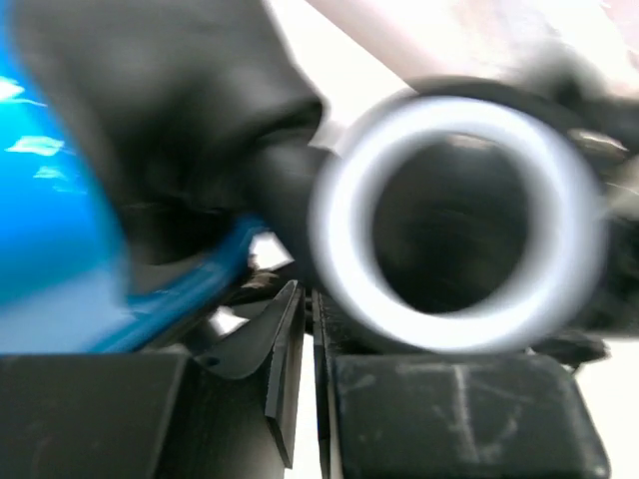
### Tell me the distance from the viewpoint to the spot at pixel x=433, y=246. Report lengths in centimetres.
It's roughly 7.4 centimeters from the lens.

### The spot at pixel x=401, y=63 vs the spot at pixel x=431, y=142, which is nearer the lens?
Closer: the spot at pixel x=431, y=142

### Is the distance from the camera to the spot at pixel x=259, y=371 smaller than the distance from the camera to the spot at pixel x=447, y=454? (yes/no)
no

